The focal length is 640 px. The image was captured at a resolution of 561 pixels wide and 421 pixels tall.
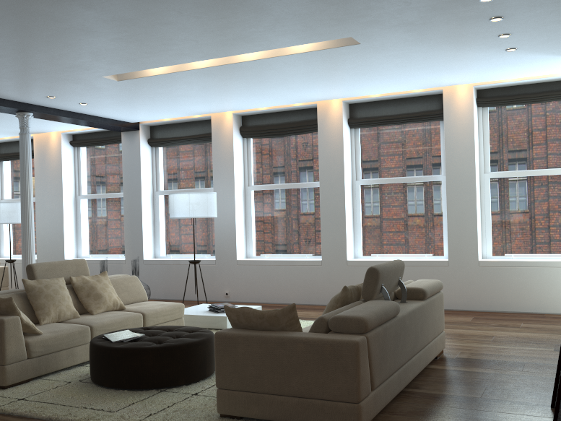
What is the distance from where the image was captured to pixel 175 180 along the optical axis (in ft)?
36.3

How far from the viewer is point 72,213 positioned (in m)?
11.9

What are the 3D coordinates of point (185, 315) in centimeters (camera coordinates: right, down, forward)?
(-116, 127, 775)

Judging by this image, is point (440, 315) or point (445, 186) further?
point (445, 186)

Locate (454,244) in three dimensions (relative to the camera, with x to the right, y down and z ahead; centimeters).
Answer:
(235, 46, 868)

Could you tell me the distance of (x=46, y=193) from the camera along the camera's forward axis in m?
11.9

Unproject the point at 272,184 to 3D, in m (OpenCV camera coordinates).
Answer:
(-0.13, -0.42, 10.26)

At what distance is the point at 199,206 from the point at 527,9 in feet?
17.0

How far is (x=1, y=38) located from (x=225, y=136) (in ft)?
15.8

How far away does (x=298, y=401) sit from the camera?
396 cm

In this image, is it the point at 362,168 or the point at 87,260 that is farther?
the point at 87,260

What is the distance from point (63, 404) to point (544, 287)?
611cm

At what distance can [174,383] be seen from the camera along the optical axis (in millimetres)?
4987

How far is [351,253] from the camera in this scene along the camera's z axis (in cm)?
951

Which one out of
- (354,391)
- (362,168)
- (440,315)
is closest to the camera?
(354,391)

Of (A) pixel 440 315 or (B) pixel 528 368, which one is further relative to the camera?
(A) pixel 440 315

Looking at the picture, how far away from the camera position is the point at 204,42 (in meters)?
6.01

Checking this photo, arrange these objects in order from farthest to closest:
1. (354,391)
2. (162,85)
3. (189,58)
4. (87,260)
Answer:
(87,260)
(162,85)
(189,58)
(354,391)

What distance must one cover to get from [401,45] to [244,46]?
156 cm

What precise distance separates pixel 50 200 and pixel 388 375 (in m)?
9.11

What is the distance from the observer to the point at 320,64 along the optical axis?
23.2 feet

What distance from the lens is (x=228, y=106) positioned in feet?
31.2

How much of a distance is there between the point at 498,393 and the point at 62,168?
30.3ft
